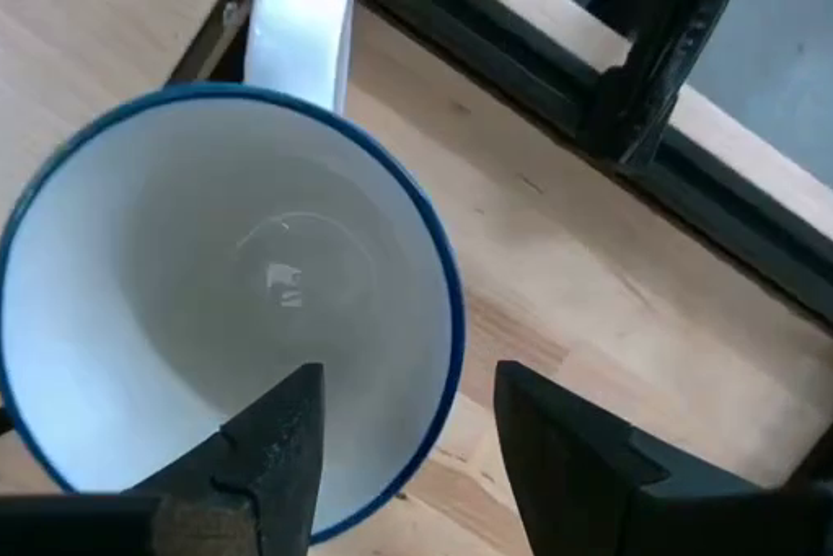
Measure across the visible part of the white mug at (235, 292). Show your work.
True size: about 8.4 cm
Endpoints: (2, 388), (433, 212)
Apparent size = sqrt((433 - 2)^2 + (388 - 212)^2) = 466 px
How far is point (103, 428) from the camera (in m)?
0.102
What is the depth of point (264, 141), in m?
0.097
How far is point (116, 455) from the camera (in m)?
0.101
